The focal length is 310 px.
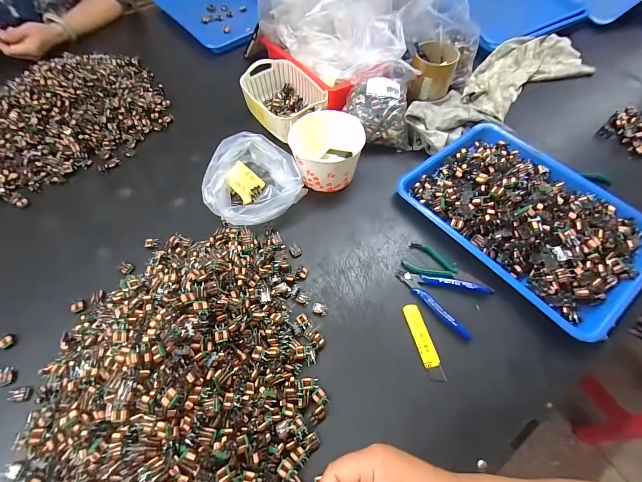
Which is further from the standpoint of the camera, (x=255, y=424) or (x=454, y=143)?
(x=454, y=143)

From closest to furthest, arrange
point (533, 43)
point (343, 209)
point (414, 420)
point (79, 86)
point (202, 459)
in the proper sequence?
point (202, 459), point (414, 420), point (343, 209), point (79, 86), point (533, 43)

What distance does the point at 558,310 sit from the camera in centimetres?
40.2

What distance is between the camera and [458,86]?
0.64 meters

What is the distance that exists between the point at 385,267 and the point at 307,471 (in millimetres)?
266

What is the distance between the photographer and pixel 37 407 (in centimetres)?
34.7

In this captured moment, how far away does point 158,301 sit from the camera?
13.88 inches

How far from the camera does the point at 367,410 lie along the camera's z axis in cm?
36.7

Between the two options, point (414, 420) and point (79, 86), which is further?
point (79, 86)

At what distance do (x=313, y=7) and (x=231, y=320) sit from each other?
55.0 centimetres

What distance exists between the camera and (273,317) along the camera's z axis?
38.0cm

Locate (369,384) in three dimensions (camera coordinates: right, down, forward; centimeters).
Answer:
(6.1, 17.8, 38.2)

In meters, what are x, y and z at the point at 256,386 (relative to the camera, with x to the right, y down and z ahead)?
(-0.072, 0.163, 0.344)

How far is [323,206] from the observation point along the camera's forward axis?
1.701ft

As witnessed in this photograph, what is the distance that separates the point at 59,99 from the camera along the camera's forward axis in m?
0.55

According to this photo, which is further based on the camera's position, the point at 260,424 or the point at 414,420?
the point at 414,420

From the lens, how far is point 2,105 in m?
0.53

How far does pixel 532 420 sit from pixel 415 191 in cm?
33.0

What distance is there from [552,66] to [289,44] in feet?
1.91

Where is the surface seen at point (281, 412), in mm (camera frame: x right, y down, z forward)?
(-44, 191, 343)

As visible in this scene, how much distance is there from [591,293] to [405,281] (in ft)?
0.75

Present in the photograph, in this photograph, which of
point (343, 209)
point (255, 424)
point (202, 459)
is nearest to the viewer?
point (202, 459)

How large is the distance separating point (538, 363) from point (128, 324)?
19.03 inches
